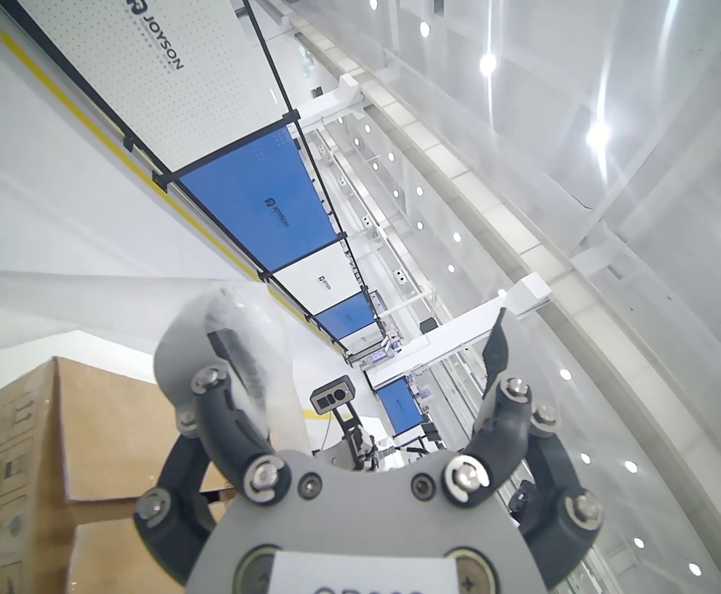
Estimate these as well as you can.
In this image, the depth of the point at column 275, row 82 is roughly 172 cm.
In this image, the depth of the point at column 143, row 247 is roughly 145 cm.
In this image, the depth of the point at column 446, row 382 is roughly 859 cm.
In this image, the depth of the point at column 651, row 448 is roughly 524 cm.
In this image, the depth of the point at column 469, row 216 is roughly 811 cm.
